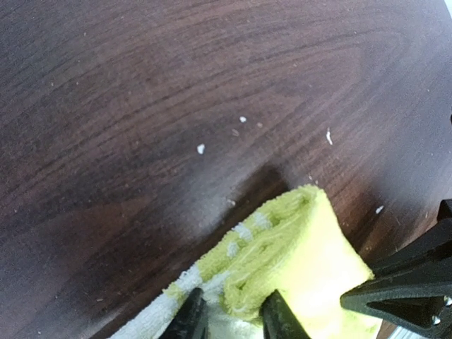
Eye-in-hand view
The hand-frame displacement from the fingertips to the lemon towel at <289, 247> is 2.0 cm right, 3.0 cm up and 0.1 cm forward.
